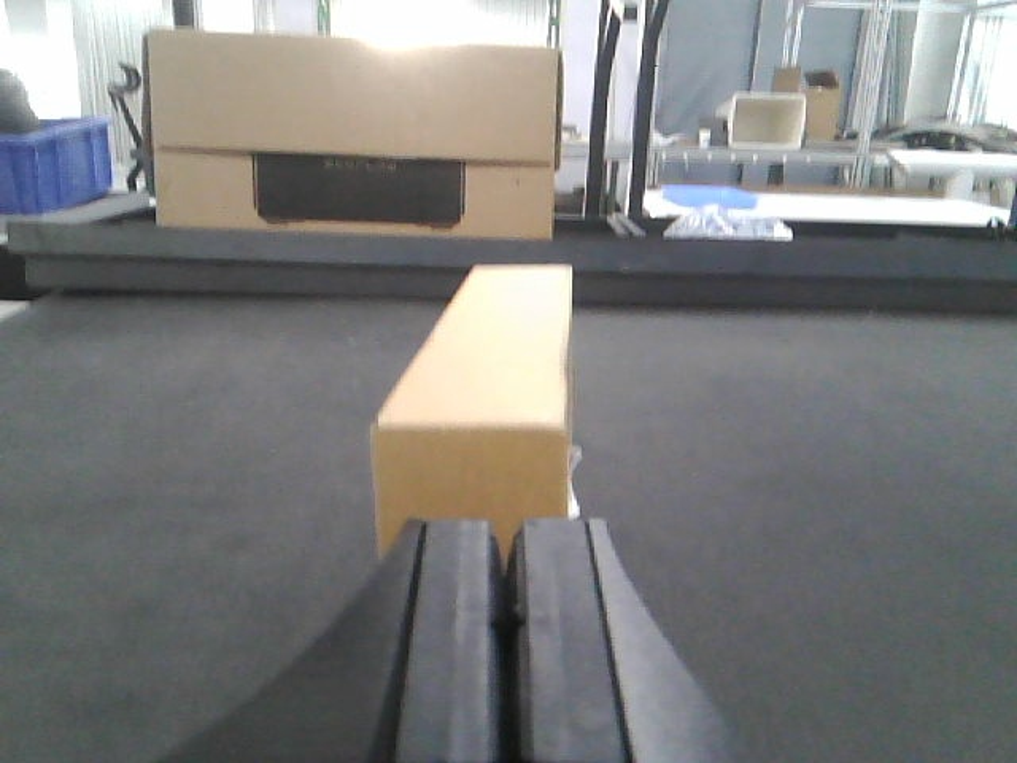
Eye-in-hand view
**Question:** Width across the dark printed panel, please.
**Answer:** 7.4 cm

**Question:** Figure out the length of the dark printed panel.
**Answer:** 24.5 cm

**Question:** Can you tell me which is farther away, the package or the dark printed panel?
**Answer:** The dark printed panel

